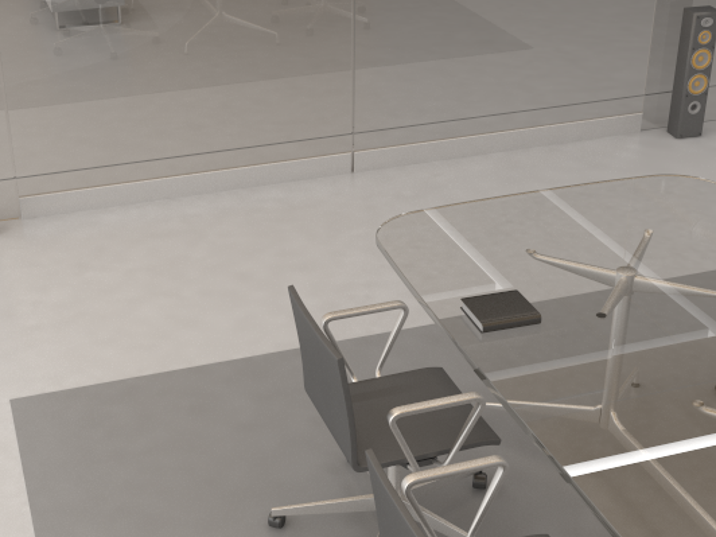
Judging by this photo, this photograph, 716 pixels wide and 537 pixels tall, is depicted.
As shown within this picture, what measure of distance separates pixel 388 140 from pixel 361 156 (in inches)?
6.5

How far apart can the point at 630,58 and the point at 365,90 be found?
1525 mm

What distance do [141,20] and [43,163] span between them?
2.72ft

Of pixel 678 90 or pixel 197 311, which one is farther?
pixel 678 90

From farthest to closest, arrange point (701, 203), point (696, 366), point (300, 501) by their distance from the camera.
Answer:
point (701, 203) > point (300, 501) > point (696, 366)

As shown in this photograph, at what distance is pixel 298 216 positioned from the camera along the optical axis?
5760 millimetres

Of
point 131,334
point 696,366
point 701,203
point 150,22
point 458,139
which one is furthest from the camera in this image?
point 458,139

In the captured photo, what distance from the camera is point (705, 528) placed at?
2.68 metres

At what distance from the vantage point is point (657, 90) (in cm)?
670

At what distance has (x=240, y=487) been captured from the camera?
3908 mm

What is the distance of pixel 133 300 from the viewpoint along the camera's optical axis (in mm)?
5007

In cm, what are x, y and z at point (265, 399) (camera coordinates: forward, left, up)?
(437, 34, -48)

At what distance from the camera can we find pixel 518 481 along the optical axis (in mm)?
3971

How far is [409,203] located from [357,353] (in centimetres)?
142

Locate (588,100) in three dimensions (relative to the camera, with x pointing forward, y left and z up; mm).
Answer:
(6558, -1248, 914)

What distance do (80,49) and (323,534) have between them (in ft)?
9.12

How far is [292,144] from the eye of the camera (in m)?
6.04

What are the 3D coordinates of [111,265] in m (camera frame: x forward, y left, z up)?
(5.28, 1.11, 0.01)

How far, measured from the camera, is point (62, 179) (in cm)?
569

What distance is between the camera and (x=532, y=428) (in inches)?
118

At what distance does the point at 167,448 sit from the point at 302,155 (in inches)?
92.9

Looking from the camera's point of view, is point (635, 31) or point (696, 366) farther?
point (635, 31)

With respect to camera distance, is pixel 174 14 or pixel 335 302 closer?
pixel 335 302
